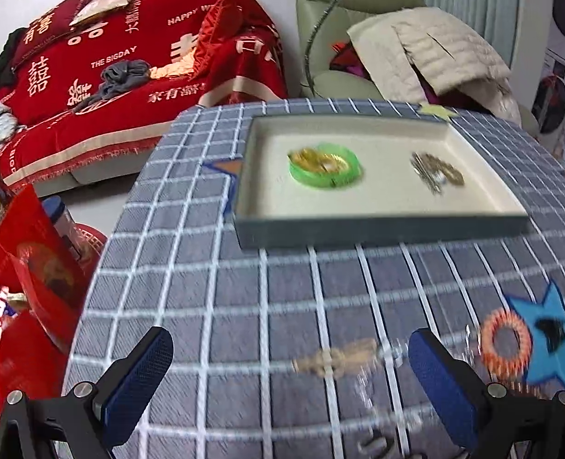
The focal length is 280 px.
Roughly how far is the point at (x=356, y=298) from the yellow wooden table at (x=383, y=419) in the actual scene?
I don't see a yellow wooden table.
